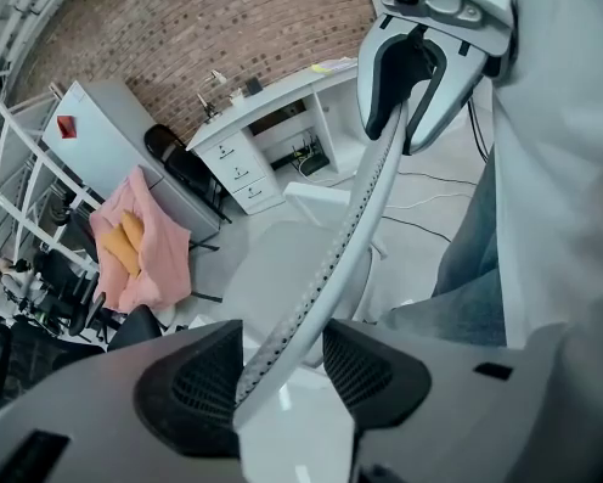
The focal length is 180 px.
Of the point at column 244, row 153 and the point at column 362, row 206, the one with the larger depth is the point at column 244, row 153.
Ranking the point at column 418, row 174 and the point at column 347, row 145 by depth, the farther comes out as the point at column 347, row 145.
Judging by eye, the point at column 235, row 267 is 1.279 meters from the camera.
Between the point at column 207, row 200 and the point at column 411, row 302, the one lying at greater depth is the point at column 207, row 200.
